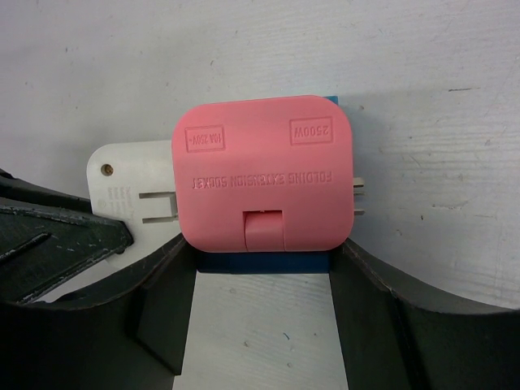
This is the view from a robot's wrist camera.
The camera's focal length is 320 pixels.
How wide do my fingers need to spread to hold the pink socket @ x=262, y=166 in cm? The breadth of the pink socket @ x=262, y=166 is about 6.3cm.
